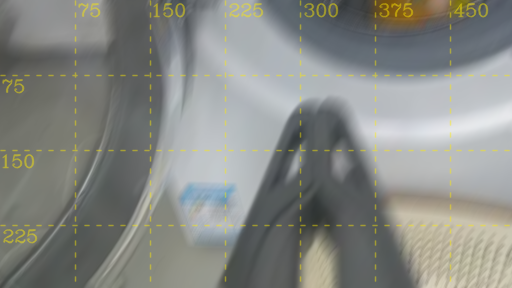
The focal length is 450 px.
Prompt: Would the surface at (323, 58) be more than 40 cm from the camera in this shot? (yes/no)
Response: yes

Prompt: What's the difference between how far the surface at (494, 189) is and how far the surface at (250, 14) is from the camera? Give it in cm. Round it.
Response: It's 8 cm deeper.

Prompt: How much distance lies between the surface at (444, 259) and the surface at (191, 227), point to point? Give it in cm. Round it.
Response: approx 36 cm

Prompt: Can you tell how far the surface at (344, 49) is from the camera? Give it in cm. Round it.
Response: About 46 cm from the camera.

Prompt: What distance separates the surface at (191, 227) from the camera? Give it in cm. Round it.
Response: 70 cm from the camera.

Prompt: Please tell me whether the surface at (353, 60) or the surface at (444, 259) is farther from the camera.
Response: The surface at (444, 259) is farther.

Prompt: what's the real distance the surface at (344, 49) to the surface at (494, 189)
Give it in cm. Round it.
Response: Somewhere around 27 cm.

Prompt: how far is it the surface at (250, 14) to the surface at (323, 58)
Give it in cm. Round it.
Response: Roughly 9 cm in a straight line.

